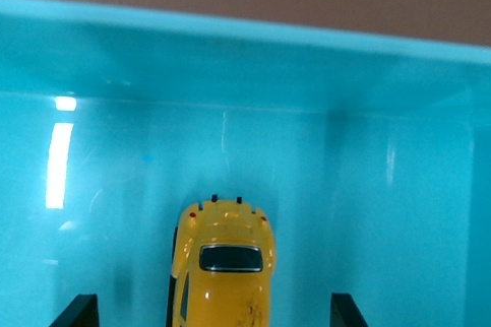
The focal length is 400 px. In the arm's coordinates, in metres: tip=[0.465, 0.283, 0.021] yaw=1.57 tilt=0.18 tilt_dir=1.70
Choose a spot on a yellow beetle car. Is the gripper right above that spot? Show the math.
Yellow beetle car: pixel (224, 244)
Spot straight below the gripper: (215, 301)
Error right in the image ≈ 0.004 m
Error up in the image ≈ 0.026 m
Image right, in the arm's axes = (cos(yaw), sin(yaw)) = (cos(1.57), sin(1.57)) = (0.001, 1.000)
Image up, in the arm's axes = (-sin(yaw), cos(yaw)) = (-1.000, 0.001)
Move = error right × image right + error up × image up = 0.004 × (0.001, 1.000) + 0.026 × (-1.000, 0.001) = (-0.026, 0.004) m
New position = tip + move = (0.465, 0.283) + (-0.026, 0.004) = (0.439, 0.287) m
Distance to move = √((-0.026)² + 0.004²) = 0.026 m
Lined up (within 0.02 m)? 0.026 ≥ 0.02, so no
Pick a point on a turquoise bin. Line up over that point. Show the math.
Turquoise bin: pixel (397, 158)
Spot straight below the gripper: (215, 301)
Error right in the image ≈ 0.101 m
Error up in the image ≈ 0.054 m
Image right, in the arm's axes = (cos(yaw), sin(yaw)) = (cos(1.57), sin(1.57)) = (0.001, 1.000)
Image up, in the arm's axes = (-sin(yaw), cos(yaw)) = (-1.000, 0.001)
Move = error right × image right + error up × image up = 0.101 × (0.001, 1.000) + 0.054 × (-1.000, 0.001) = (-0.054, 0.101) m
New position = tip + move = (0.465, 0.283) + (-0.054, 0.101) = (0.411, 0.384) m
Distance to move = √((-0.054)² + 0.101²) = 0.115 m
Already lined up (within 0.02 m)? 0.115 ≥ 0.02, so no
